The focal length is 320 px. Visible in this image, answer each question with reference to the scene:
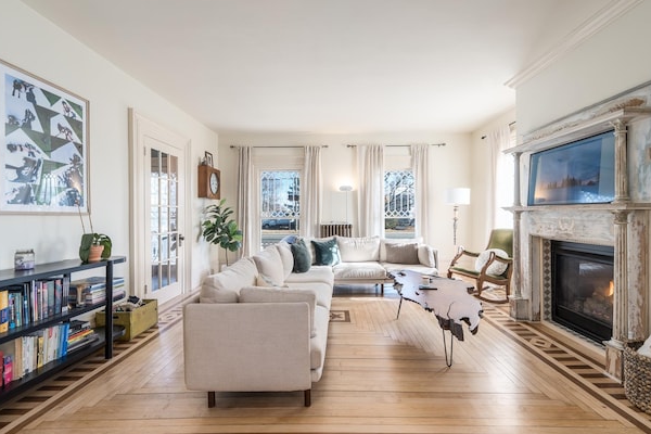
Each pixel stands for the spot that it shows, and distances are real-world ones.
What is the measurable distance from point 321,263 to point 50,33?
3938 millimetres

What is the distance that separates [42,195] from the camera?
2585mm

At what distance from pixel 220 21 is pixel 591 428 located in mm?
3754

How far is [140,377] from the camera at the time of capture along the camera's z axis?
2474mm

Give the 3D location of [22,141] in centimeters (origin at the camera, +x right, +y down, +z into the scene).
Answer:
(-224, -56, 241)

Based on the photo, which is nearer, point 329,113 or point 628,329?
point 628,329

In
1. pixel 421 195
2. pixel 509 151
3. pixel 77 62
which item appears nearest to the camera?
pixel 77 62

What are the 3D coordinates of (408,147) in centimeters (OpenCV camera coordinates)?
(166, -140, 636)

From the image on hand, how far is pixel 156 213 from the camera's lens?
14.0ft

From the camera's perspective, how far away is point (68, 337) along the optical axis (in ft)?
8.32

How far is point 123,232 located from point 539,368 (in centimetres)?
419

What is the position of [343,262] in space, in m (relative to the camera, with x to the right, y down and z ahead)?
(0.30, 0.75, 5.35)

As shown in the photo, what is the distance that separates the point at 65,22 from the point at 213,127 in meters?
3.29

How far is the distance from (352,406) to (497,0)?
3003 mm

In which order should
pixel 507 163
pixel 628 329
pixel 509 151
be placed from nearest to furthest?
pixel 628 329, pixel 509 151, pixel 507 163

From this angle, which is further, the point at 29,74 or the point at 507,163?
the point at 507,163

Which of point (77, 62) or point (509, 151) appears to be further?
point (509, 151)

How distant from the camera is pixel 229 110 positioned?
494 cm

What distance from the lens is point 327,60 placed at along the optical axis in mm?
3262

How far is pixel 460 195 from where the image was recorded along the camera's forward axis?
5.54 m

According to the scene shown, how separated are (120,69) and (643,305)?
514cm

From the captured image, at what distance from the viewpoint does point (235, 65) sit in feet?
11.2

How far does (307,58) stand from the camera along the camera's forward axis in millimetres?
3221
